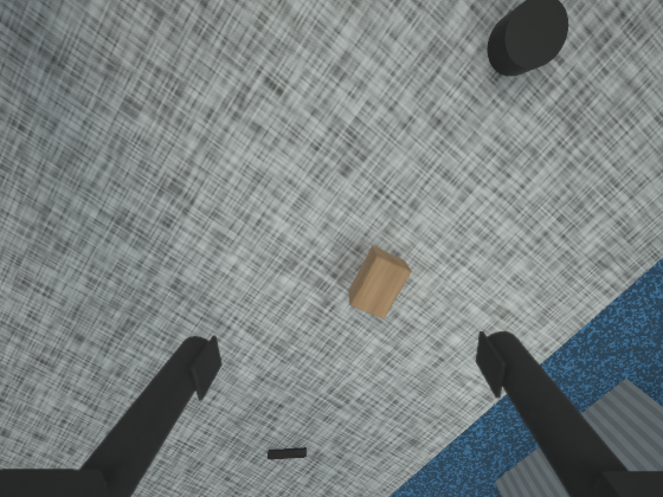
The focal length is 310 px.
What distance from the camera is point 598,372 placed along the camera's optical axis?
1.196 meters

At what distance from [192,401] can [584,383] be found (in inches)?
60.19

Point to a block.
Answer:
(378,282)

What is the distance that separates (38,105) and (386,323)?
293mm

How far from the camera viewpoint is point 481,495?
1413mm

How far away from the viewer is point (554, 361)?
118.1 cm

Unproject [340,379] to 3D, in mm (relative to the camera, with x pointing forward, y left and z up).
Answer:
(280, -8, -119)

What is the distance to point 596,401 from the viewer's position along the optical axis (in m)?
1.239

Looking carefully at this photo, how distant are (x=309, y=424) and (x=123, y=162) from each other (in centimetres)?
27.2

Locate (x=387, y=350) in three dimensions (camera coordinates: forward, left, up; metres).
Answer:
(0.270, -0.050, -0.090)

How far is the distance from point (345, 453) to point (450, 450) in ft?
4.330

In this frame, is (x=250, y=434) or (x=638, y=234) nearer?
(x=638, y=234)

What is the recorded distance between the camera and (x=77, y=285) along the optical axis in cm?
25.1

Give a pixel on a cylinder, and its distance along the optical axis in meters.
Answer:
(528, 36), 0.177 meters

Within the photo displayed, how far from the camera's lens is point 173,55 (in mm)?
201

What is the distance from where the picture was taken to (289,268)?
246 millimetres

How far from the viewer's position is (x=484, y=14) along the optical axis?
19.3cm

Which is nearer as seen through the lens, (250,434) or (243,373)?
(243,373)

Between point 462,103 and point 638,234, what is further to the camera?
point 638,234
